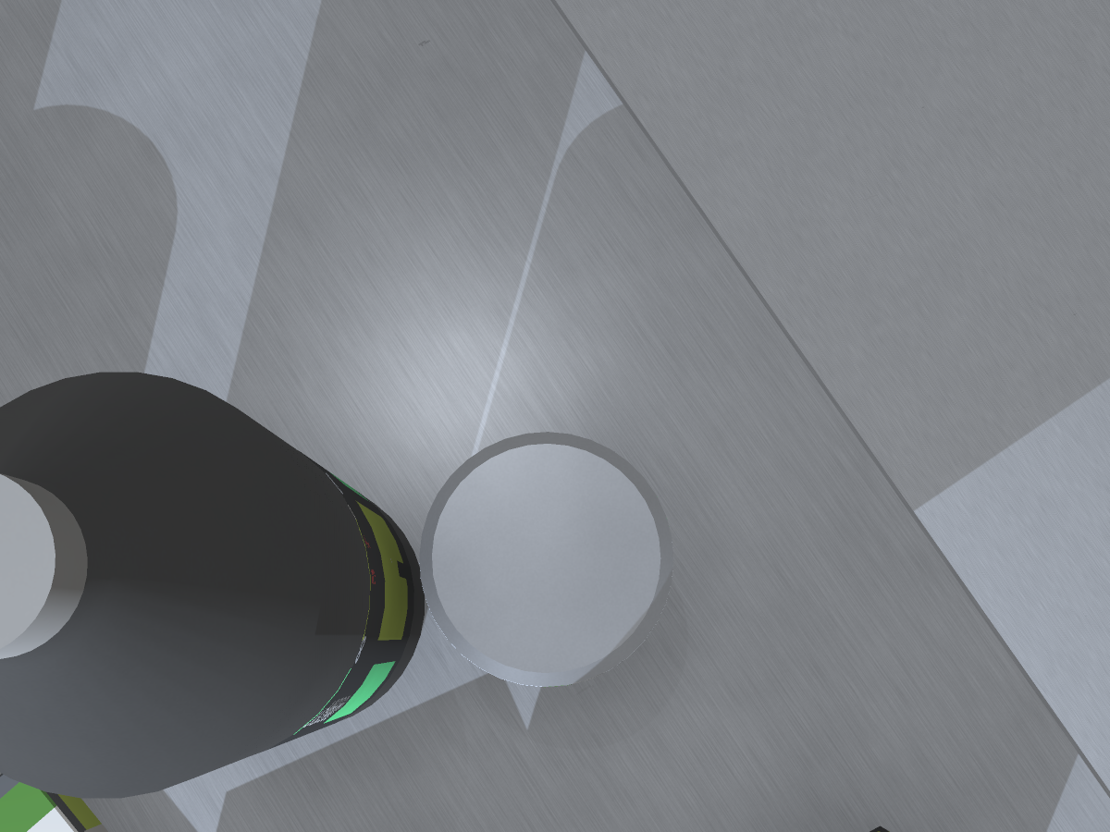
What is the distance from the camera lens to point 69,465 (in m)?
0.27

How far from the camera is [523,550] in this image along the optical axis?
0.43 meters

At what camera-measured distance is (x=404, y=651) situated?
502mm

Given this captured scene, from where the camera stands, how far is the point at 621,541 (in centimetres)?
43.3

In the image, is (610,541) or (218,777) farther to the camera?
(218,777)

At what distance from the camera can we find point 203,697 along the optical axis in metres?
0.29

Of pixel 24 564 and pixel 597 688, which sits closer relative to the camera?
pixel 24 564

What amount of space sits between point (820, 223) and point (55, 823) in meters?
1.17

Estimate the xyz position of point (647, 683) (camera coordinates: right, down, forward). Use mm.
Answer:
(33, 96, 535)

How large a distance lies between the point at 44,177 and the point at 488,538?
0.25 meters

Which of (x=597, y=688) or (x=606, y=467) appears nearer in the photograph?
(x=606, y=467)

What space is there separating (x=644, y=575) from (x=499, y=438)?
0.430 ft

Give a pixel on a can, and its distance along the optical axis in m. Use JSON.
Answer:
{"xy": [546, 559], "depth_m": 0.432}

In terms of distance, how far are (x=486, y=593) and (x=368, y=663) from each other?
0.04 m

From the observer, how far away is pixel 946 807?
52.9 centimetres

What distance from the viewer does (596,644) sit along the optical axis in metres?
0.43

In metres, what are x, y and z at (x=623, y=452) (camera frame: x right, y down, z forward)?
(0.025, 0.013, 0.547)

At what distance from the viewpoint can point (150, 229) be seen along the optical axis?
1.839 feet
